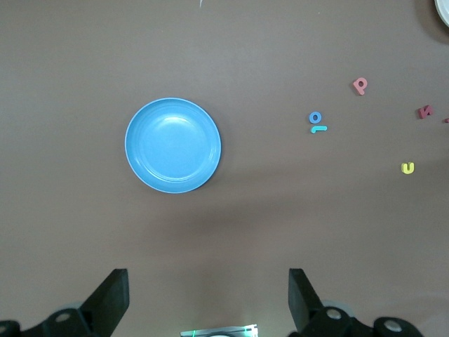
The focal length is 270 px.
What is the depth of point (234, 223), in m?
0.619
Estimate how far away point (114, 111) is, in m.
0.566
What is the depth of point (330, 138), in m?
0.582
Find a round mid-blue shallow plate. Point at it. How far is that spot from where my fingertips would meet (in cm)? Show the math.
Where the fingertips would meet: pixel (209, 274), depth ≈ 16.4 cm
Round mid-blue shallow plate: pixel (172, 138), depth ≈ 57.3 cm
Forward = object depth − fingertip depth = 57.3 − 16.4 = 40.9 cm
Right of the fingertips ≈ -10.4 cm
Down from the fingertips ≈ -13.2 cm
Total distance = √(forward² + right² + down²) = √(40.9² + (-10.4)² + (-13.2)²) = 44.2 cm
